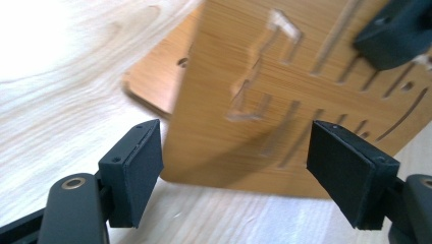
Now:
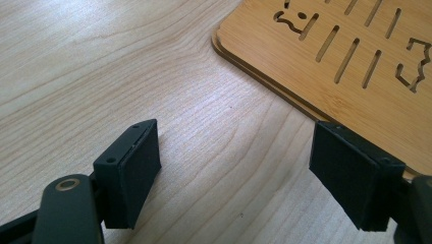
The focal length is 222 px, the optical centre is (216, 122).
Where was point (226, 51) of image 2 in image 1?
[134, 93]
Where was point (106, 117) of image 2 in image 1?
[9, 162]
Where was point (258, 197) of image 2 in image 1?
[161, 221]
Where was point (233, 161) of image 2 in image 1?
hidden
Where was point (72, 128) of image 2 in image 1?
out of view
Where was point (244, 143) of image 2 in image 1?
hidden
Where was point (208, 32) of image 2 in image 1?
[120, 76]
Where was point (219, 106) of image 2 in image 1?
hidden
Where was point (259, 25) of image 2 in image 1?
[164, 71]
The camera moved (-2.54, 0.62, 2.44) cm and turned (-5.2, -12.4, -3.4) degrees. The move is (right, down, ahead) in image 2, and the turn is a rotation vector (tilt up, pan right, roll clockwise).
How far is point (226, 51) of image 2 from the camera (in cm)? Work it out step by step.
Same point in image 1: (134, 93)
Lens distortion: small
Without the rotation = (134, 93) rotated by (5.2, 12.4, 3.4) degrees = (187, 71)
Disparity in x = 187 - 226 = -39 px
Pixels from centre = 187 - 216 = -29 px
Depth = (focal length * move right - pixels from centre * move ahead) / disparity = (222 * (-2.54) - (-29) * 2.44) / (-39) = (-563.88 - (-70.76)) / (-39) = -493.12 / (-39) = 12.6 cm
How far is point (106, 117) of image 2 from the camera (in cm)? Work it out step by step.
Same point in image 1: (9, 162)
Lens distortion: small
Without the rotation = (9, 162) rotated by (5.2, 12.4, 3.4) degrees = (85, 128)
Disparity in x = 85 - 106 = -21 px
Pixels from centre = 85 - 216 = -131 px
Depth = (focal length * move right - pixels from centre * move ahead) / disparity = (222 * (-2.54) - (-131) * 2.44) / (-21) = (-563.88 - (-319.64)) / (-21) = -244.24 / (-21) = 11.6 cm
